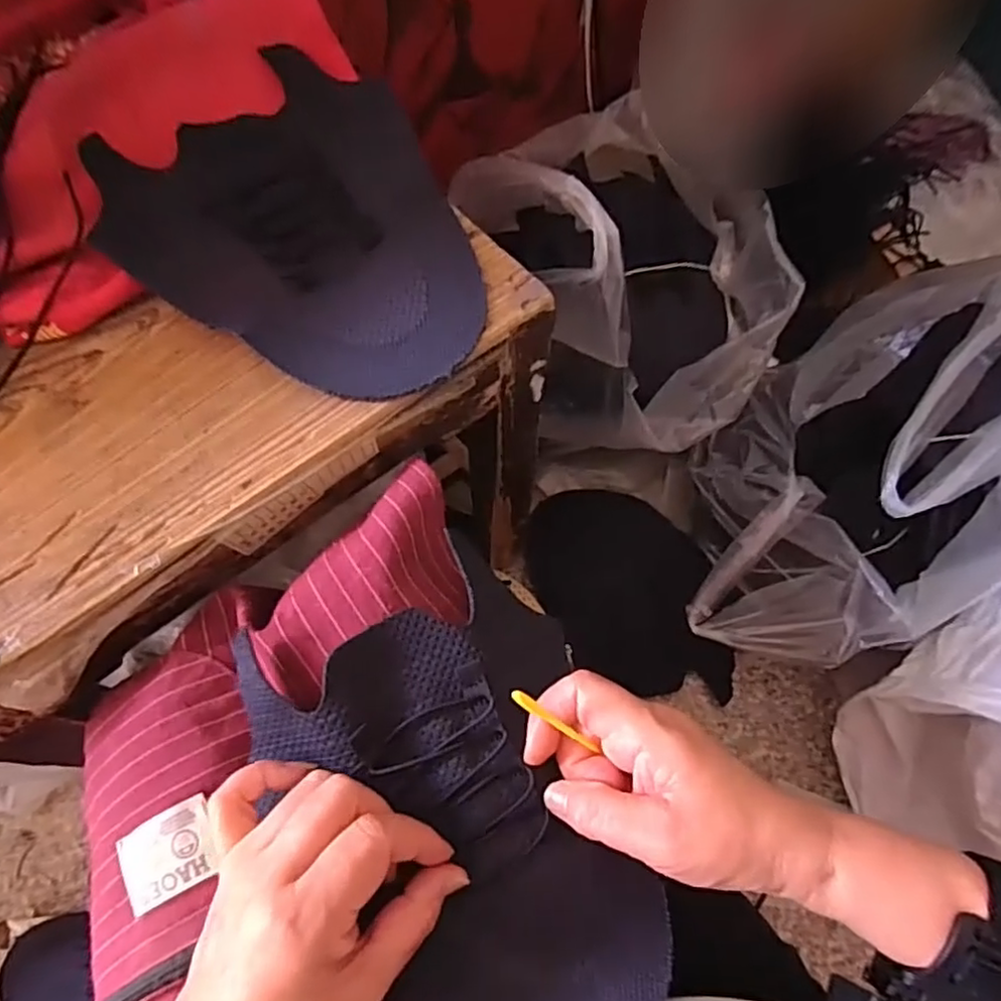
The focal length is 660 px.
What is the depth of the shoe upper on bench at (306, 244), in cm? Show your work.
Edge pixels: (262, 50), (428, 385)
Actual size ≈ 22.6 cm
Apparent size = √((428 - 262)² + (385 - 50)²) = 374 px
Depth = focal length · actual size / apparent size = 660 · 22.6 / 374 = 39.9 cm
